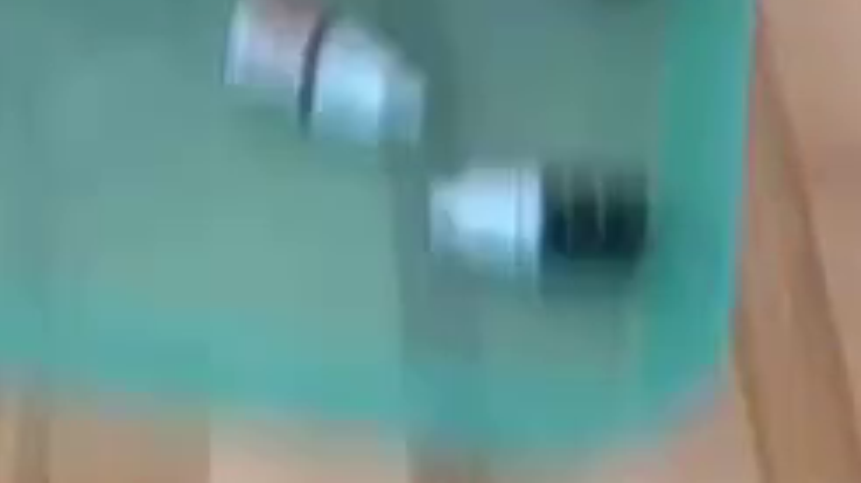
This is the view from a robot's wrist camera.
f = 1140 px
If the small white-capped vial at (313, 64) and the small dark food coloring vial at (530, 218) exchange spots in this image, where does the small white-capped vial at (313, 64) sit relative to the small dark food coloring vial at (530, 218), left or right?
Right
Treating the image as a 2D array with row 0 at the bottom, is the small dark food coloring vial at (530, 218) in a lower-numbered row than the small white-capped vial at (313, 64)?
Yes
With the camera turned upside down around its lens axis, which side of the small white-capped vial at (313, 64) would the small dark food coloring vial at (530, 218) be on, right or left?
Left
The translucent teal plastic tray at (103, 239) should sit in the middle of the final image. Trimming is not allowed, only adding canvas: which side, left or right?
Left
